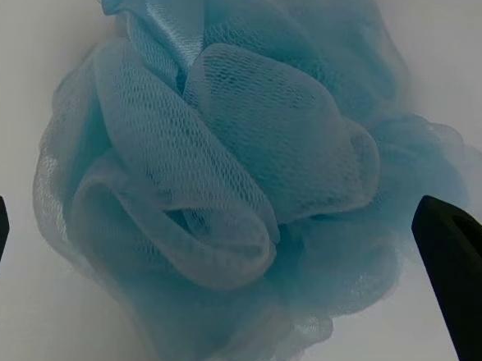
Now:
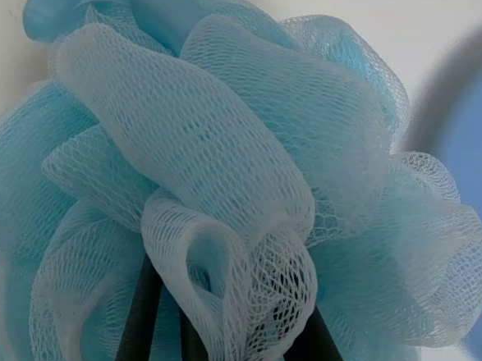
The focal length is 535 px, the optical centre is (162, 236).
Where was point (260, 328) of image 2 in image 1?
moved
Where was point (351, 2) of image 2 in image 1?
out of view
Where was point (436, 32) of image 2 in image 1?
out of view
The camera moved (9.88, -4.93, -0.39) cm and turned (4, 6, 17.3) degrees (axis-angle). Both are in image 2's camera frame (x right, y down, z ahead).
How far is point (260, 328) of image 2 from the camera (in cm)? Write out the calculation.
Match in image 1: it moved, so can't triangulate
Estimated depth ≈ 9.0 cm
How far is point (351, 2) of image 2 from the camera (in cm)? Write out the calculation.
Match in image 1: out of view, so can't triangulate
Estimated depth ≈ 27.4 cm
